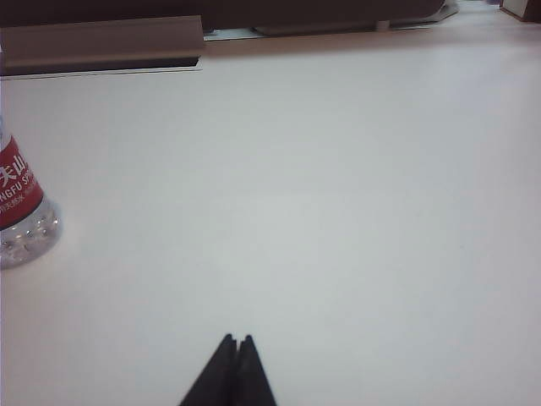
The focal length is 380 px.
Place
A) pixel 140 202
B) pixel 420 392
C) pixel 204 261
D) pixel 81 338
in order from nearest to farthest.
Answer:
1. pixel 420 392
2. pixel 81 338
3. pixel 204 261
4. pixel 140 202

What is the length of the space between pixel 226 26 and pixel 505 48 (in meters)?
0.445

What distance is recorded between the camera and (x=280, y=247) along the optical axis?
283 mm

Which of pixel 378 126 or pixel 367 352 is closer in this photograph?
pixel 367 352

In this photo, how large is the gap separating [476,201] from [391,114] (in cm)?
16.2

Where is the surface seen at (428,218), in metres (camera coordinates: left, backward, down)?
(-0.118, -0.298, 0.013)

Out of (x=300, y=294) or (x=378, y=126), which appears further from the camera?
(x=378, y=126)

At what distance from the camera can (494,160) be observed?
35.5 cm

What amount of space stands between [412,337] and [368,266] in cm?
5.6

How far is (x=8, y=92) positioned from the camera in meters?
0.568

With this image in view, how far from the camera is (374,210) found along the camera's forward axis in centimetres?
31.0

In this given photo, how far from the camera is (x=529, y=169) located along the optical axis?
13.40 inches

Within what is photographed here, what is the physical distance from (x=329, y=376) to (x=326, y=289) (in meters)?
0.058

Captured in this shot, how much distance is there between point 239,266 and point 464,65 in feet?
1.503

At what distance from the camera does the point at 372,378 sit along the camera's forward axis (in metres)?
0.204

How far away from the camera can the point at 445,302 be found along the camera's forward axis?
0.238 meters

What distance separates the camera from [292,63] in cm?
58.6

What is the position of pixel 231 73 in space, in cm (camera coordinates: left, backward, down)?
(6.6, -57.2, -19.1)

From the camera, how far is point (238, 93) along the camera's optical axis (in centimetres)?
51.0

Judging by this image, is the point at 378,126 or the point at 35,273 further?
the point at 378,126

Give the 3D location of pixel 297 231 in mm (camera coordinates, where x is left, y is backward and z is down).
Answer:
(-17, -295, 23)

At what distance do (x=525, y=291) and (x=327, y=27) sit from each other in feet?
1.893

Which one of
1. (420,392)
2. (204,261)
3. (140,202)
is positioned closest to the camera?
(420,392)
